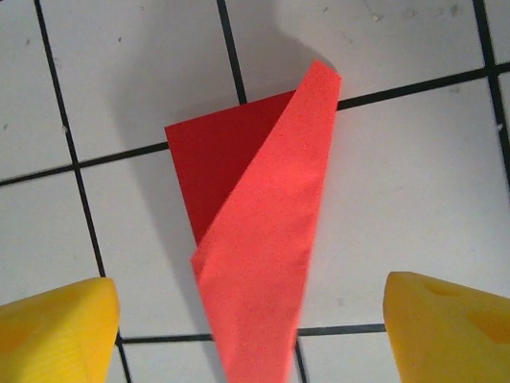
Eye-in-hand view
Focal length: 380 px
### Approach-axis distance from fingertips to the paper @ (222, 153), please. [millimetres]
Approximately 89 millimetres.

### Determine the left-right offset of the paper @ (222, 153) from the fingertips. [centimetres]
It comes to 1.0 centimetres to the left.

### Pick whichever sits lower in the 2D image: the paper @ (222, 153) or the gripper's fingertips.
In the 2D image, the gripper's fingertips appear lower than the paper @ (222, 153).

